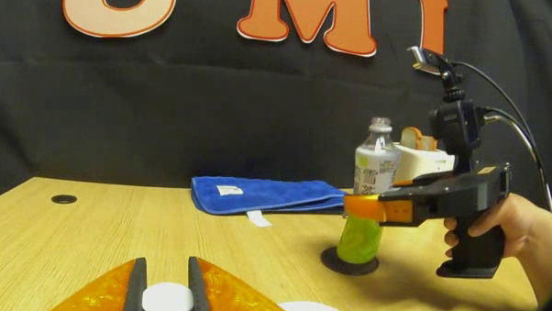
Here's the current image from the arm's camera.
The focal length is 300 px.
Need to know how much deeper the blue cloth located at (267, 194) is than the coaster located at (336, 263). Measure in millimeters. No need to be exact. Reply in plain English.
246mm behind.
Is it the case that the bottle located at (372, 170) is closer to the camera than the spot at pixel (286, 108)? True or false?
true
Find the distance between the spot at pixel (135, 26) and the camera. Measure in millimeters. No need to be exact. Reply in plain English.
547mm, roughly.
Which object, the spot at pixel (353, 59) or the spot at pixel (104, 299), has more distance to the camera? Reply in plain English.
The spot at pixel (353, 59) is further away.
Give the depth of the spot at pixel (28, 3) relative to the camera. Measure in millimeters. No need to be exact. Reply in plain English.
419mm or so.
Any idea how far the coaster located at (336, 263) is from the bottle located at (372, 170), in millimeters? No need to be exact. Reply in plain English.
Best guess: 167mm.
